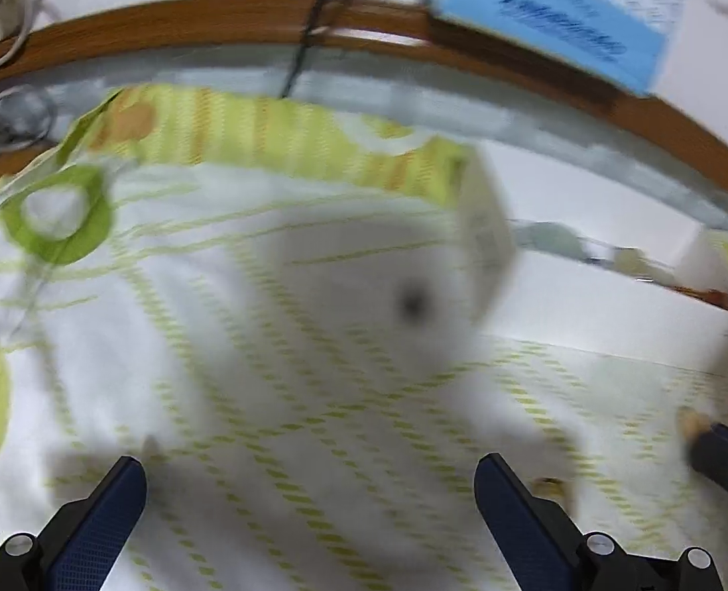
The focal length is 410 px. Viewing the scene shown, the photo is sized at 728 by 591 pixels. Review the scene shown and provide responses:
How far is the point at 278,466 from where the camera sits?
0.364 feet

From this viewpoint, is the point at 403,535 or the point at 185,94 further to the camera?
the point at 185,94

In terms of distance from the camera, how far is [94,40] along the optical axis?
8.50 inches

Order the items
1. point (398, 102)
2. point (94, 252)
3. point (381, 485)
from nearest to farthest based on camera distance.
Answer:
1. point (381, 485)
2. point (94, 252)
3. point (398, 102)

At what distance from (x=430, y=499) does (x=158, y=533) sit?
3.22 inches

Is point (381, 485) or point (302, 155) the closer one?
point (381, 485)

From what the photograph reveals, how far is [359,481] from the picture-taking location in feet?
0.37

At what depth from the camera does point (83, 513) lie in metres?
0.06

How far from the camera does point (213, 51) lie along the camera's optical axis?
268 millimetres

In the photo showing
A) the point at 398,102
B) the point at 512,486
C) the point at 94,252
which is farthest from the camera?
the point at 398,102

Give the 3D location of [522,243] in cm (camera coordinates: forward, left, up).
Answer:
(13.8, -5.7, 1.9)

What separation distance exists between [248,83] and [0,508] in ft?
1.04

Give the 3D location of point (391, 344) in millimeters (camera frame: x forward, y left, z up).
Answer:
(150, -10, -18)

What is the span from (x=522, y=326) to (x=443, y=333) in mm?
34

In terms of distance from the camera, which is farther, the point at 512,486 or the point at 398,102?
the point at 398,102

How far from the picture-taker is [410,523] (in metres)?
0.11

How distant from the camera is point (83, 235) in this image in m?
0.16

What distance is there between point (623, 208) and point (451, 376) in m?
0.17

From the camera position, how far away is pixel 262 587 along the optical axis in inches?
3.40

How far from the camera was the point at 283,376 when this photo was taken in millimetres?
133

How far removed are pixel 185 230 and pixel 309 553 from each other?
14.6cm

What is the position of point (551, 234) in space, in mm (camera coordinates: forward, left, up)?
(213, -107, 36)

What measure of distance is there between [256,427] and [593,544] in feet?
0.33
